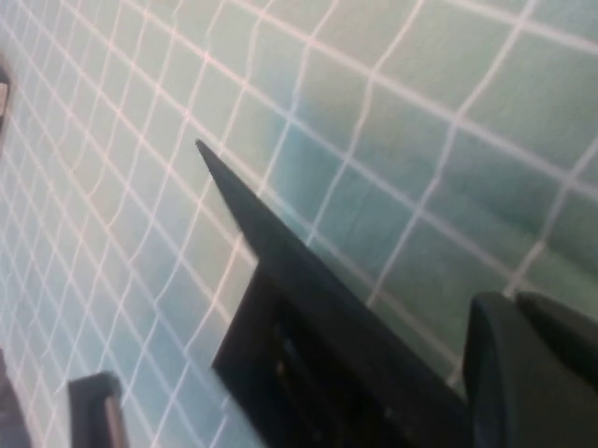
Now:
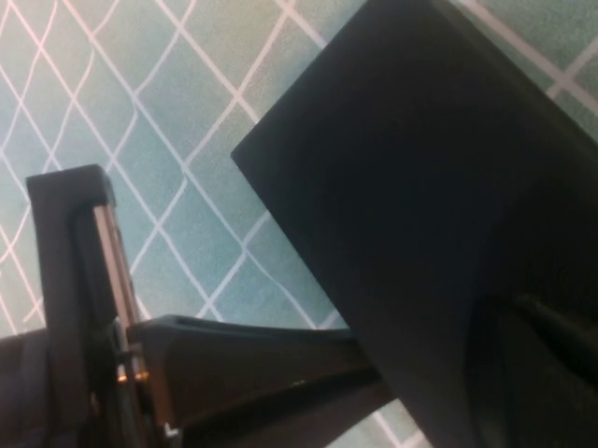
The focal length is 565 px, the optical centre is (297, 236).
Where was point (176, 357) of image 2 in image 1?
out of view
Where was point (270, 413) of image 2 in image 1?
out of view
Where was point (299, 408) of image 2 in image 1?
out of view
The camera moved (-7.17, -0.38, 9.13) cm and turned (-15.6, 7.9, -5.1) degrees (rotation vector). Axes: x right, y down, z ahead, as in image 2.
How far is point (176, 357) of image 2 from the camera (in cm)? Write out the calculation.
Same point in image 1: out of view, so can't triangulate
Estimated depth ≈ 14.8 cm
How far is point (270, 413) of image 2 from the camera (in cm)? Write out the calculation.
Same point in image 1: out of view, so can't triangulate
Estimated depth ≈ 15.0 cm
